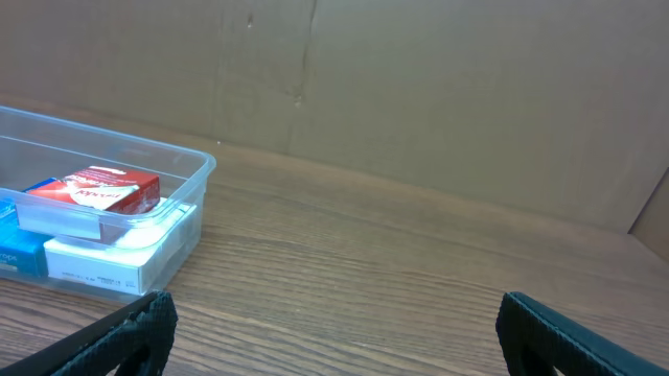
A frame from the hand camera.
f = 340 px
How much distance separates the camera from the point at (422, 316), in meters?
Approximately 0.346 meters.
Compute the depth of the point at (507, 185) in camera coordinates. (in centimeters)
That's 62.0 centimeters.
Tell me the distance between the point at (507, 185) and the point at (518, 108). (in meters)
I get 0.142 meters.
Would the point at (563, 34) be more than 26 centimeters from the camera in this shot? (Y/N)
Y
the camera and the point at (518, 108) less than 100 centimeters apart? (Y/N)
Y
